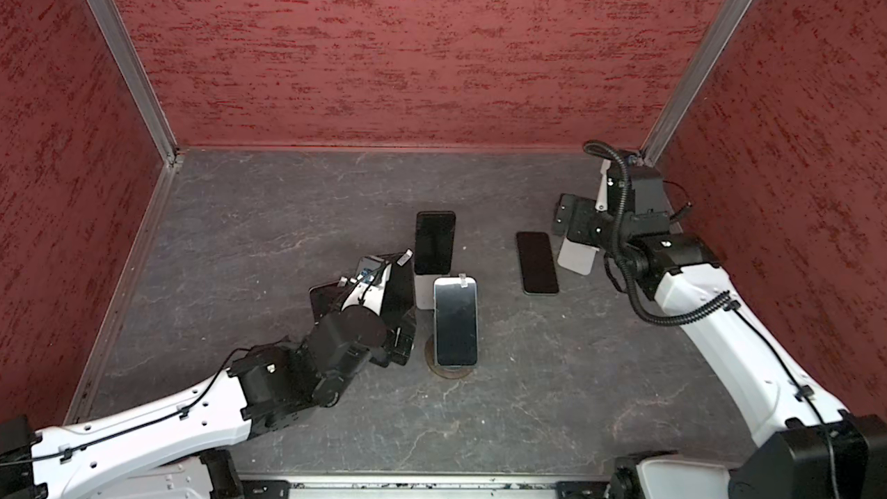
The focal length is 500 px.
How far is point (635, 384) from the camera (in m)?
0.885
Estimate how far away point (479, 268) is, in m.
1.024
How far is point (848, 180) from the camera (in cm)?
73.7
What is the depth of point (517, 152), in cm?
123.9
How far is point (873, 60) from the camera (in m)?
0.700
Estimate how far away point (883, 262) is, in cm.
68.0
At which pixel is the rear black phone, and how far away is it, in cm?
(435, 239), 109.4 cm
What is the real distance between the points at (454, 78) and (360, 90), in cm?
20.8
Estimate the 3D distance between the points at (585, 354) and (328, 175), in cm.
66.4
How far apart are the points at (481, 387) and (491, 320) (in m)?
0.130
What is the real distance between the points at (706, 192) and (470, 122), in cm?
52.4
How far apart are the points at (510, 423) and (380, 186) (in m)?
0.564
